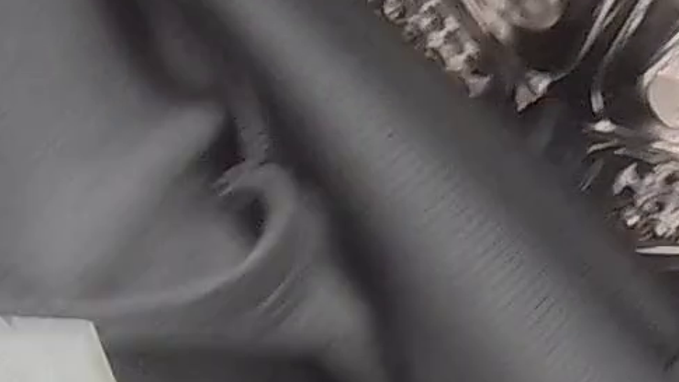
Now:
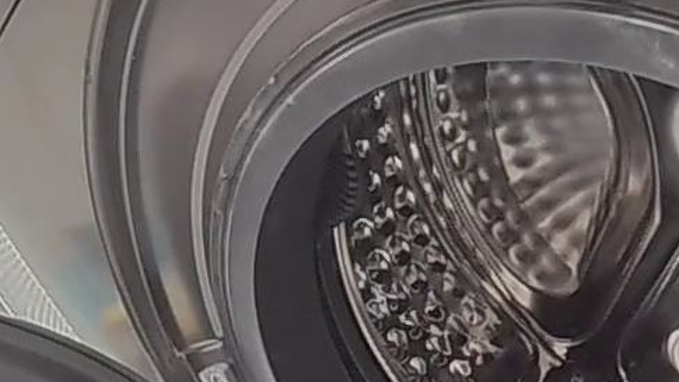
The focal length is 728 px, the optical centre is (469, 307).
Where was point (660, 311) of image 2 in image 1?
[635, 43]
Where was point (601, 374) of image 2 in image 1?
[576, 107]
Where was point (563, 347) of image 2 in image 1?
[541, 83]
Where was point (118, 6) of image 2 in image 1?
out of view
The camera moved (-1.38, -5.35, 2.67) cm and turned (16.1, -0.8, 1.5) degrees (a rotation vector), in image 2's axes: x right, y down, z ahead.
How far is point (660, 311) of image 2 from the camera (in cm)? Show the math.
In image 1: (635, 43)
Lens distortion: too large to triangulate
Depth by eye ≈ 56.2 cm
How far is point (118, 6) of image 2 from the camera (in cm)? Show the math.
In image 1: out of view, so can't triangulate
Depth by eye ≈ 23.6 cm
